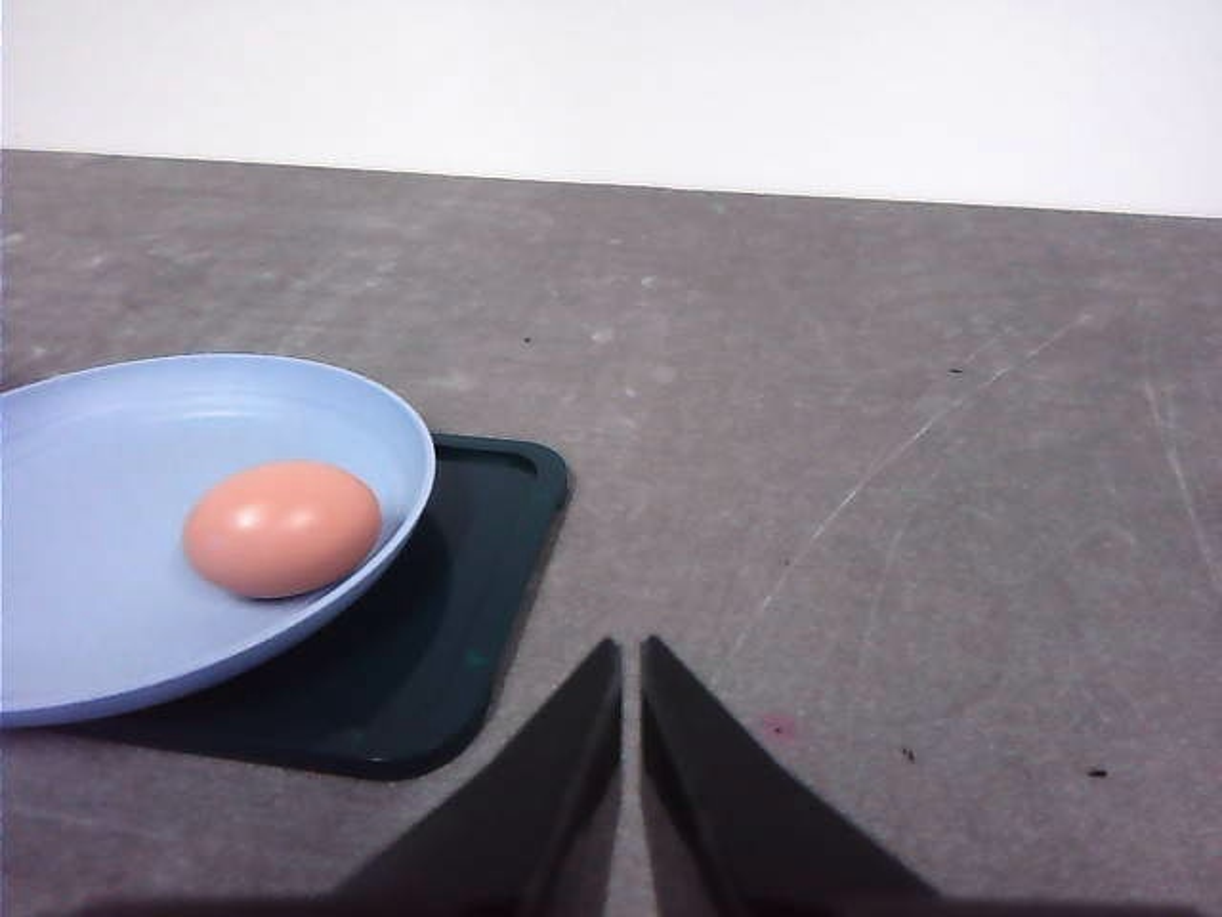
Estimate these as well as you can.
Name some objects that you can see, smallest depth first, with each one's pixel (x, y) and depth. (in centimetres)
1. black tray: [401, 681]; 26.2 cm
2. orange egg: [291, 528]; 26.5 cm
3. light blue plate: [104, 614]; 27.8 cm

